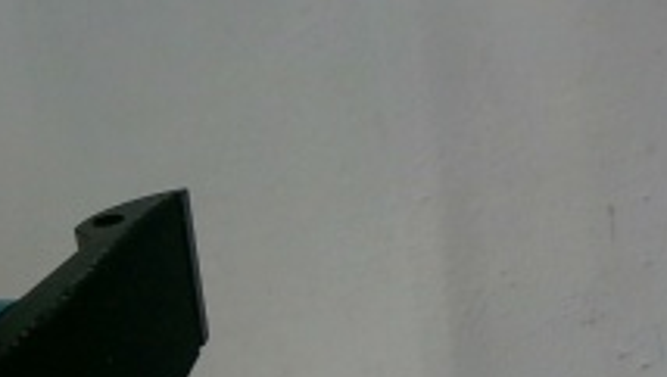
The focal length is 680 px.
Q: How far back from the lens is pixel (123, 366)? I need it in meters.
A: The distance between the lens and pixel (123, 366) is 0.084m.
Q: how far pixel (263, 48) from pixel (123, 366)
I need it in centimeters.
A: Measured point to point, pixel (263, 48) and pixel (123, 366) are 17.8cm apart.
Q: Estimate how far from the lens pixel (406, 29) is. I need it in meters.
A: The camera is separated from pixel (406, 29) by 0.241m.
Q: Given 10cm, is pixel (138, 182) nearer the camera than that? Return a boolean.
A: false
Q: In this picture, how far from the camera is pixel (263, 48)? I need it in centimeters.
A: The z-distance from the camera to pixel (263, 48) is 24.7cm.
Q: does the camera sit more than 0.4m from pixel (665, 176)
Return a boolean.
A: false
